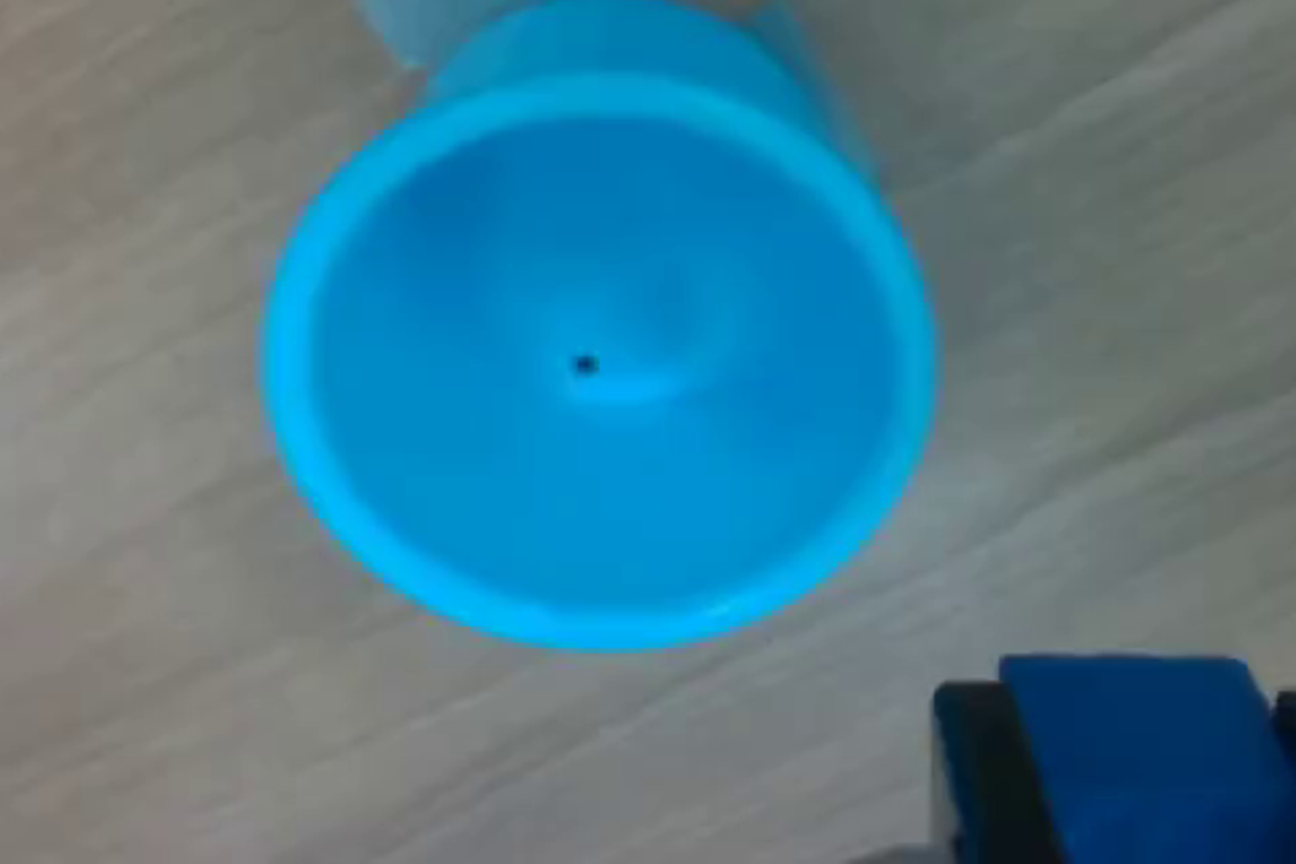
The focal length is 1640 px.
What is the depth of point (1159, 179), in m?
0.325
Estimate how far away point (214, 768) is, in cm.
36.4
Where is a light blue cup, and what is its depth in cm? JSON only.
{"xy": [603, 336], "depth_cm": 32.2}
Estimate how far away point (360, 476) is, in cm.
25.7
